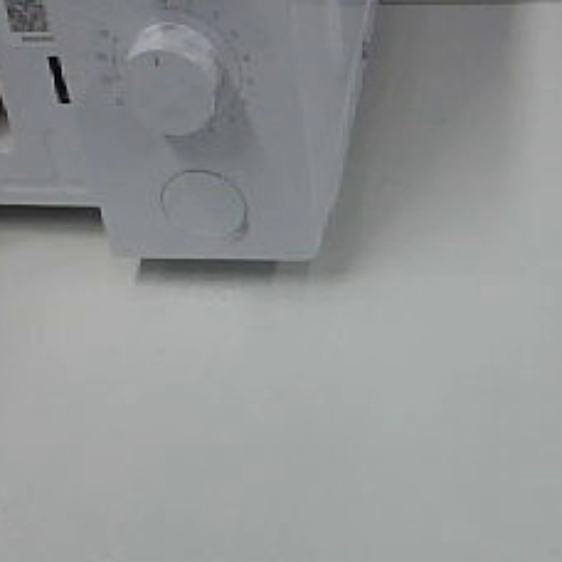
Prompt: If the photo were a map with north at the top, would the round white plastic knob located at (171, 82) be south of the button located at (205, 205)?
[A] yes
[B] no
Response: B

Prompt: Suppose two copies of the round white plastic knob slid sideways at the same speed in opposite directions. Which way, right or left, is the one that exits the photo last going?
[A] right
[B] left
Response: A

Prompt: If something struck the round white plastic knob on its left as seen in the photo, would the round white plastic knob move toward the edge or the middle of the frame?
[A] the edge
[B] the middle
Response: B

